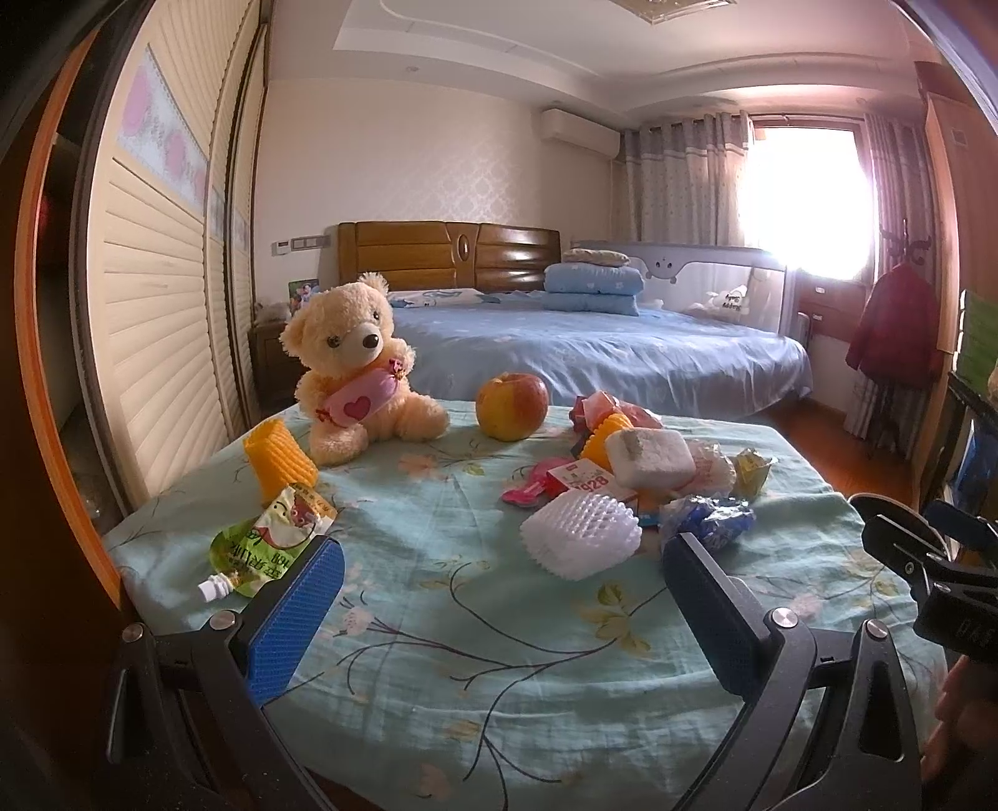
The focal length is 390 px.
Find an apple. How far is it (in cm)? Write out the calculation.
Location: (512, 406)
Edges: (475, 407), (547, 407)
Size in pixels = 547 - 475 = 72 px
Actual size ≈ 9.2 cm
Depth = focal length * actual size / size in pixels = 390 * 9.2 / 72 = 49.8 cm
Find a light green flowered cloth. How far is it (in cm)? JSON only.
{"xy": [474, 624], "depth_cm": 23.0}
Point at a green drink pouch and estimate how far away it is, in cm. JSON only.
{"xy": [262, 543], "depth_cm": 26.2}
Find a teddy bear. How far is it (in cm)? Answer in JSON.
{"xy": [359, 369], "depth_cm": 41.6}
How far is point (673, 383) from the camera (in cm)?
82.6
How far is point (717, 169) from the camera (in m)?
2.12
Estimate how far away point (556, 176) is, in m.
2.73
